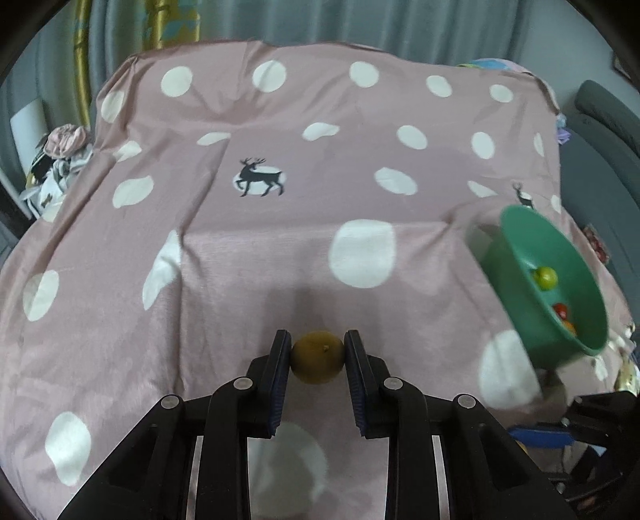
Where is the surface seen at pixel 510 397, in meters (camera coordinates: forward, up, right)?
(0.139, -0.104, 0.161)

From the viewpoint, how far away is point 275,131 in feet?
1.338

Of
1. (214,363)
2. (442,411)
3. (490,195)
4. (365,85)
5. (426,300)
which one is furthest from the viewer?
(365,85)

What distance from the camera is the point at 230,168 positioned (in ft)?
1.020

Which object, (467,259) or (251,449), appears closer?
(251,449)

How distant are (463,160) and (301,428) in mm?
577

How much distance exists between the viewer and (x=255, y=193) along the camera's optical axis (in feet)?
0.919

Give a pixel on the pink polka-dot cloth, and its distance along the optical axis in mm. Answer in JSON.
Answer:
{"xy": [279, 132], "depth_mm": 405}

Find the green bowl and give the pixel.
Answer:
(520, 256)

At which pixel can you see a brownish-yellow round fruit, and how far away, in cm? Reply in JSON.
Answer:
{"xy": [317, 357], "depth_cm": 10.4}

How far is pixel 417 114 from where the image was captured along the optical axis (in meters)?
0.437

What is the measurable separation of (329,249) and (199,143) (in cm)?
33.7

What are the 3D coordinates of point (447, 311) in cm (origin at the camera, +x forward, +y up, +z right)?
(20.1, -3.5, 11.8)

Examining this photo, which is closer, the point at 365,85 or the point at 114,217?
the point at 114,217

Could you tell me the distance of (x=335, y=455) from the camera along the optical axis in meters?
0.129

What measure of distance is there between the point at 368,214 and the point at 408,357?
169 millimetres

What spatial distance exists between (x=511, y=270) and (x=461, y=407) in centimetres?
17.4

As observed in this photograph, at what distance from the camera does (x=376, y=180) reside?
1.094 ft

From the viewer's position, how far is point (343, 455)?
13.0 centimetres

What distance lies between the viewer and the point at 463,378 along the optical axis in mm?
163
